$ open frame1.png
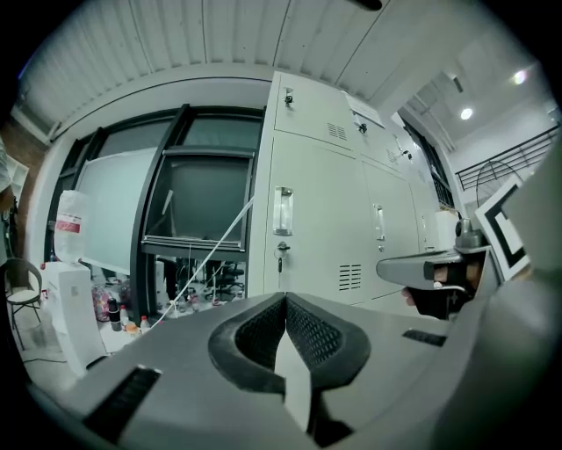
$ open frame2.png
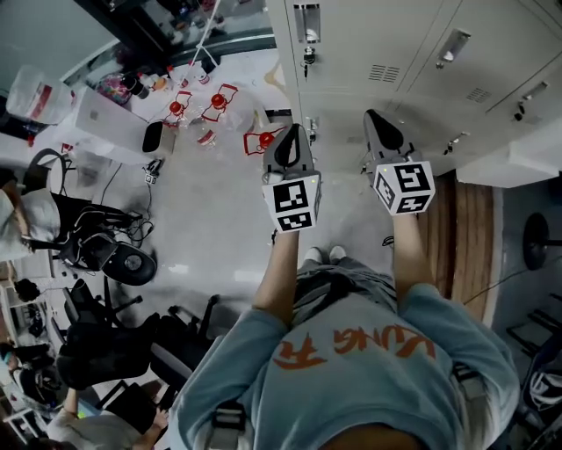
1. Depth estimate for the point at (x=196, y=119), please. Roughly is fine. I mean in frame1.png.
roughly 115 centimeters
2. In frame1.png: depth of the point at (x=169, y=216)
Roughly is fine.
roughly 95 centimeters
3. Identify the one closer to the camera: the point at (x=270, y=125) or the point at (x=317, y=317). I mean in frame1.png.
the point at (x=317, y=317)
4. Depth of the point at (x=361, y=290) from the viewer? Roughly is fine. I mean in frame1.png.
roughly 29 centimeters
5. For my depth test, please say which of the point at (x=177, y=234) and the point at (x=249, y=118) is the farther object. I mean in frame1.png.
the point at (x=249, y=118)
